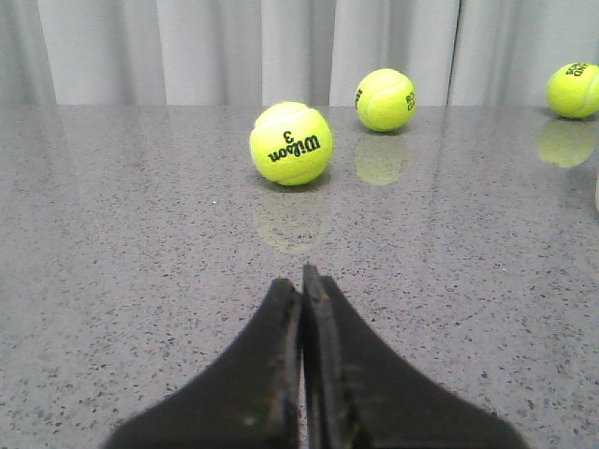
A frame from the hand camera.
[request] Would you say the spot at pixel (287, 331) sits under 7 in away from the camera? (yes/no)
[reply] Yes.
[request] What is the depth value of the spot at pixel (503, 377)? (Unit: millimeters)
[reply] 200 mm.
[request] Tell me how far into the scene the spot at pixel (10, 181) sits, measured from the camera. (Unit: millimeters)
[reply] 425 mm.
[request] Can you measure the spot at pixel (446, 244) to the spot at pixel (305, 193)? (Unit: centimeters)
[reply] 13 cm.
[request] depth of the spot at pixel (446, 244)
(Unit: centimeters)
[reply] 30 cm.
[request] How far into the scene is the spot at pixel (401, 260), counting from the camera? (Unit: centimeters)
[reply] 28 cm.
